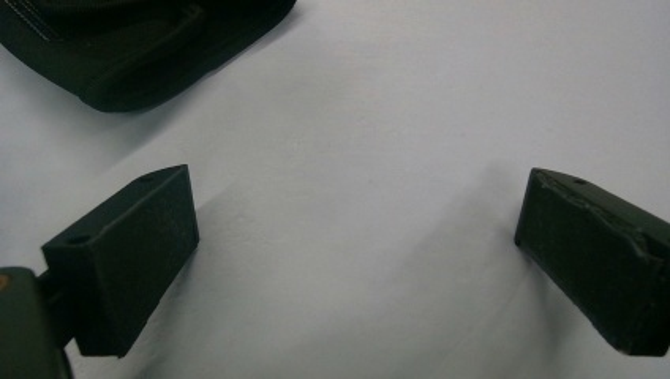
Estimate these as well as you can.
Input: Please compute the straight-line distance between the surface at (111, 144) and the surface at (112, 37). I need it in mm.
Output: 33
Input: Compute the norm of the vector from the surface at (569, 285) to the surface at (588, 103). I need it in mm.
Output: 83
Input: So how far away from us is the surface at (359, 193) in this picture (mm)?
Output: 106
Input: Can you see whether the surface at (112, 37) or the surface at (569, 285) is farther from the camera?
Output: surface at (112, 37)
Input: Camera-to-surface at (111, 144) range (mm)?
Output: 111
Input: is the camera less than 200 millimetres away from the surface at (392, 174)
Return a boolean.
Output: true
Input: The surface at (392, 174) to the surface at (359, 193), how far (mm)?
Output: 13
